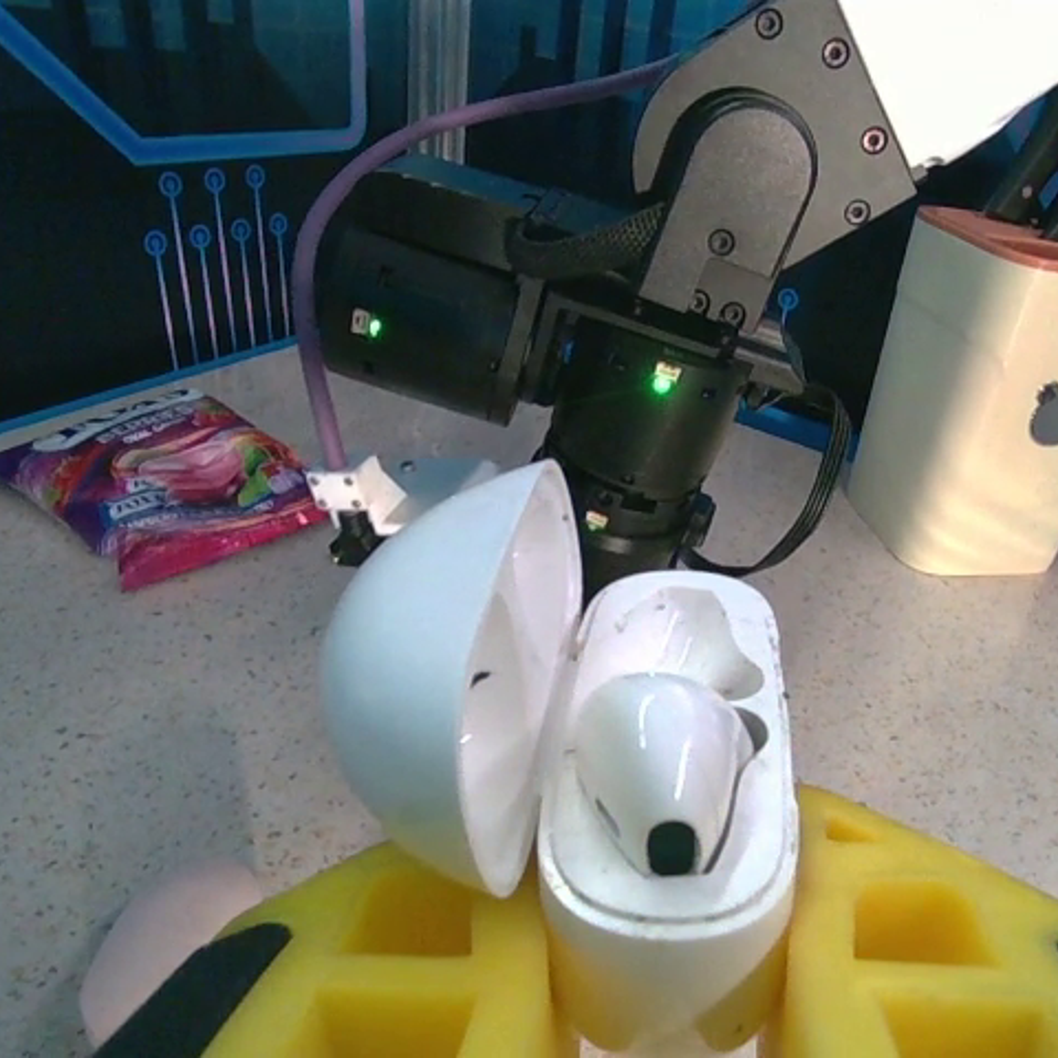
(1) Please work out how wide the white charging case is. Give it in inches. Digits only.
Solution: 1.7
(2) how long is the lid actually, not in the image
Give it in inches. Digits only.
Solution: 1.2
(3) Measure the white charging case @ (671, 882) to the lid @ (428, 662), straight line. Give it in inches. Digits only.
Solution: 0.9
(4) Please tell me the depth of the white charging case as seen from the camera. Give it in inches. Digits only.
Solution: 2.4
